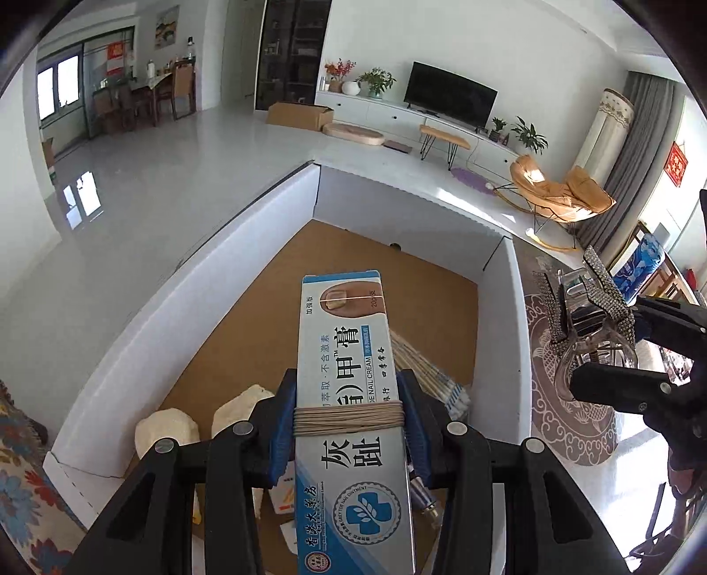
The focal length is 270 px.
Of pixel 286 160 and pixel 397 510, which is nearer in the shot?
pixel 397 510

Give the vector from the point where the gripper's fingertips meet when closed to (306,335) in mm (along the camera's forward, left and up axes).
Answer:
(1, 19, 21)

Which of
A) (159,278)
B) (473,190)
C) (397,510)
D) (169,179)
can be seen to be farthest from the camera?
(473,190)

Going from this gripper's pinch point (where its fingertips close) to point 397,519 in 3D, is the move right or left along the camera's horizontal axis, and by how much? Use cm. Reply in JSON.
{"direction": "right", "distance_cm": 1.9}

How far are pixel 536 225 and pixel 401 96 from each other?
1.880 m

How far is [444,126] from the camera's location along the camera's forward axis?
6.998 feet

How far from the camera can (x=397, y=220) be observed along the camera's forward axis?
1.274ft

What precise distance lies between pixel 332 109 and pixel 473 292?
9.337 feet

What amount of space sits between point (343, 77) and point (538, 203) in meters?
2.356

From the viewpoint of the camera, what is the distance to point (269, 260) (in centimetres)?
36.1

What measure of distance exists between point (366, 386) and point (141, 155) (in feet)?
10.307

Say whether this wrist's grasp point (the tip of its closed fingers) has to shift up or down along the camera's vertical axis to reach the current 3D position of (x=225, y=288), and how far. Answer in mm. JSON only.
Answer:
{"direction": "up", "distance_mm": 55}

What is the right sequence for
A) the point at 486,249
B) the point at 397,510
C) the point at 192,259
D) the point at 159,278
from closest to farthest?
the point at 397,510 < the point at 192,259 < the point at 486,249 < the point at 159,278

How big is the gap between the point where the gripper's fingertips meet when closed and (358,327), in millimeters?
26

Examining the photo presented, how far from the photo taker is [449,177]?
2.064m

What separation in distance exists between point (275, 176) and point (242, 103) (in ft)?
9.584

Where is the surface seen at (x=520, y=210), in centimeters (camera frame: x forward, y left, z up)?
(188.4, -149.3, 82.5)

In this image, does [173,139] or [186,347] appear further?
[173,139]

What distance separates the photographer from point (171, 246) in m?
1.156

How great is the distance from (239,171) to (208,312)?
184.0 cm

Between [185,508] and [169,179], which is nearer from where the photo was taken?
[185,508]

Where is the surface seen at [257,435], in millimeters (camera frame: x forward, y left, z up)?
(82, 30, -44)

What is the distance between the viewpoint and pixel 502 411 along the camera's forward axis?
0.647 feet

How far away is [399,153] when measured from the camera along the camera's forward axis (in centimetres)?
224.0

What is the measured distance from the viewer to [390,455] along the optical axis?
9.3 cm

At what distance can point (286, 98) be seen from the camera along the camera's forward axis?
244.5 centimetres

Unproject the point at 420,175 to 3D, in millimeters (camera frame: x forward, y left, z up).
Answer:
(1967, -597, 1065)
